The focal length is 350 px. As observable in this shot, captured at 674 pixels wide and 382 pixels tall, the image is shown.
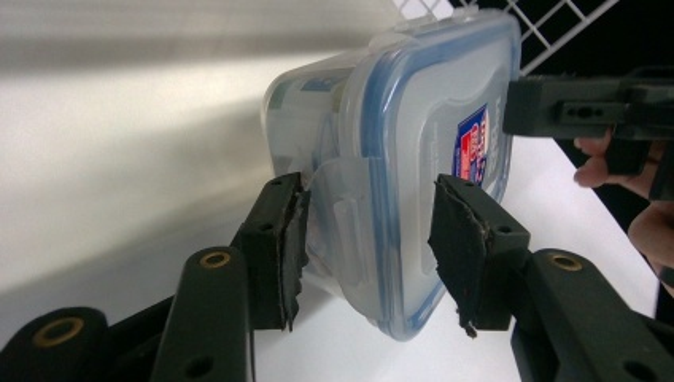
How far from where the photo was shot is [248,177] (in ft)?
0.530

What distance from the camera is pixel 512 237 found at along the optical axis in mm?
67

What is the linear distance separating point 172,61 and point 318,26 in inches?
4.61

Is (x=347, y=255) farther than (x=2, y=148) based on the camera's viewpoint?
No

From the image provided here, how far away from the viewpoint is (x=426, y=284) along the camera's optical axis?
109mm

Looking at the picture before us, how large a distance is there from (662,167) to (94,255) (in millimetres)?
230

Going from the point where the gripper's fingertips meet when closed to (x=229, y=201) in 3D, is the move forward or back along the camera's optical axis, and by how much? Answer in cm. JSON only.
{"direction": "forward", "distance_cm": 3.8}

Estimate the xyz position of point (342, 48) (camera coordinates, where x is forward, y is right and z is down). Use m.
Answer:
(0.250, 0.004, -0.103)

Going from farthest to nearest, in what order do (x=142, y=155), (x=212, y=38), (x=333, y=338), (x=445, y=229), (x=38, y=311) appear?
(x=212, y=38) > (x=333, y=338) > (x=142, y=155) > (x=38, y=311) > (x=445, y=229)

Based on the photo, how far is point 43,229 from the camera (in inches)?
4.42

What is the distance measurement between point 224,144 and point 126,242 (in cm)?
6.1

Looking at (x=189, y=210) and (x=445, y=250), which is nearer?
(x=445, y=250)

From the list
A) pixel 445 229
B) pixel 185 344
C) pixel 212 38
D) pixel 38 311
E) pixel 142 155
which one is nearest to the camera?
pixel 185 344

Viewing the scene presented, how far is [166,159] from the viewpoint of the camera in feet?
0.474

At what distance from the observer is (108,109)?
14.1 cm

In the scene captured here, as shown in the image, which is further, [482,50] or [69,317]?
[482,50]

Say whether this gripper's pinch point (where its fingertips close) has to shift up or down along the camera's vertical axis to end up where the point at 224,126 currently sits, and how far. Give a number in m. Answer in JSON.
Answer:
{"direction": "up", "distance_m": 0.039}

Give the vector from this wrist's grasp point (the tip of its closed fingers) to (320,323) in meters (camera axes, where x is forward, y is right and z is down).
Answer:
(0.047, -0.017, 0.054)

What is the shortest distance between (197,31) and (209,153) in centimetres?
7.8

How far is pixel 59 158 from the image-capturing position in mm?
124

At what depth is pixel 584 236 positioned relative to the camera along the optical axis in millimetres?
343

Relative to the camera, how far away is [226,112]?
0.561 feet

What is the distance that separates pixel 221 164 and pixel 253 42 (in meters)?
0.089

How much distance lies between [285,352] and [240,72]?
0.469ft

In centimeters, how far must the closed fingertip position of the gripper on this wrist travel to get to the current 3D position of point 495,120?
7.9

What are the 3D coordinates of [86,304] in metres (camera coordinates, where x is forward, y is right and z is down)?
(0.119, -0.087, 0.039)

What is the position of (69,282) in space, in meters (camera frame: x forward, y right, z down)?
(0.117, -0.092, 0.031)
